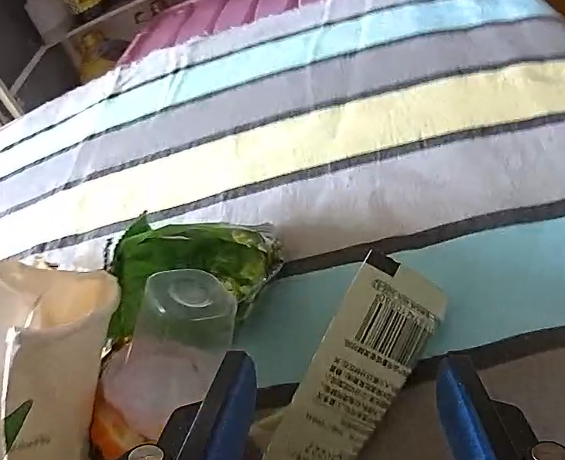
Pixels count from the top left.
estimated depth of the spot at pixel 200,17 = 955 mm.
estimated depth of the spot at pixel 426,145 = 200 mm.
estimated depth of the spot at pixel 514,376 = 125 mm.
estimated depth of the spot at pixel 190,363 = 141 mm.
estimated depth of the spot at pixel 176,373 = 141 mm.
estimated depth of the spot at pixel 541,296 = 137 mm.
